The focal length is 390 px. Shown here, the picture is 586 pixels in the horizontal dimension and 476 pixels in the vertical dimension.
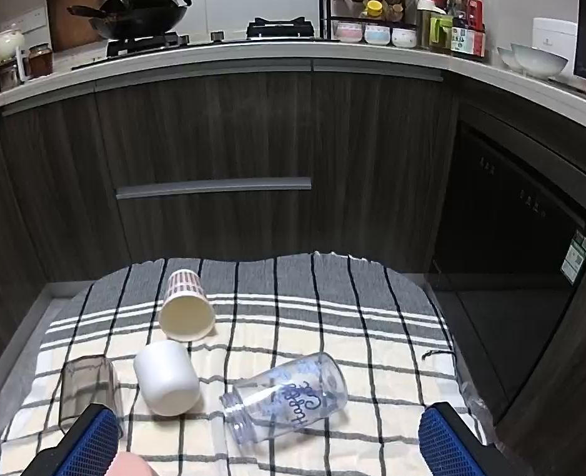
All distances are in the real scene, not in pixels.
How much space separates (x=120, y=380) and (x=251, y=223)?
2.538 feet

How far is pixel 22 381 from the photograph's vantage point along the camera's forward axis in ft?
3.064

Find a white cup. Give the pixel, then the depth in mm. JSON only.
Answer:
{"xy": [167, 378], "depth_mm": 360}

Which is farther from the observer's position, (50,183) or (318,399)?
(50,183)

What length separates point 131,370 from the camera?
43.3cm

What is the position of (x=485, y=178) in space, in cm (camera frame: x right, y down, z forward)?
(45.8, -15.6, 83.4)

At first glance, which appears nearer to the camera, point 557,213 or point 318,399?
point 318,399

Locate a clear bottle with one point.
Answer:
(288, 396)

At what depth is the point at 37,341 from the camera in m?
1.085

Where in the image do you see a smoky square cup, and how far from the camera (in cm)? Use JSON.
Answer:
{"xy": [88, 383], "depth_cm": 35.1}

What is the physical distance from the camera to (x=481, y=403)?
0.733 metres

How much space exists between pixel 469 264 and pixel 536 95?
505 mm

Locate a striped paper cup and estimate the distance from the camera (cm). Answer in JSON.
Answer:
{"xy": [186, 306], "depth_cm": 46.7}

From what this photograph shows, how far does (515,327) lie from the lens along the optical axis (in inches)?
27.58

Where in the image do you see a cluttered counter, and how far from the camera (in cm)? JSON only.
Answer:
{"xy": [200, 52], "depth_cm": 87.9}

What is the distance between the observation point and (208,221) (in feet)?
3.762

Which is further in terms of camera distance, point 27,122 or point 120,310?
point 27,122

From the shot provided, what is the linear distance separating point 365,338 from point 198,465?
0.268 m

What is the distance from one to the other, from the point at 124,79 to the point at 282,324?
31.86 inches

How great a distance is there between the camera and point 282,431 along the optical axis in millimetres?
338

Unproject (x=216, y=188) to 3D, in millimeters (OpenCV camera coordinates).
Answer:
(-218, -146, 1093)

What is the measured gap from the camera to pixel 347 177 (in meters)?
1.092
